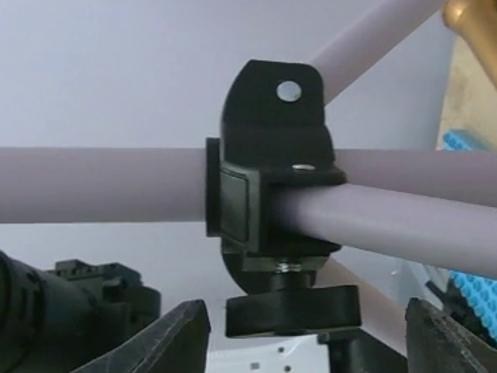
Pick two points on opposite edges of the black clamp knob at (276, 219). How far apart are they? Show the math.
Physical size ≈ 7.3 cm
Opposite edges: (259, 61), (290, 335)
Apparent size = √((290 - 259)² + (335 - 61)²) = 276 px
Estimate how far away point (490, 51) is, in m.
0.474
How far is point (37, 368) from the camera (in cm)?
26.7
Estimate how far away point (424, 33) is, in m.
0.678
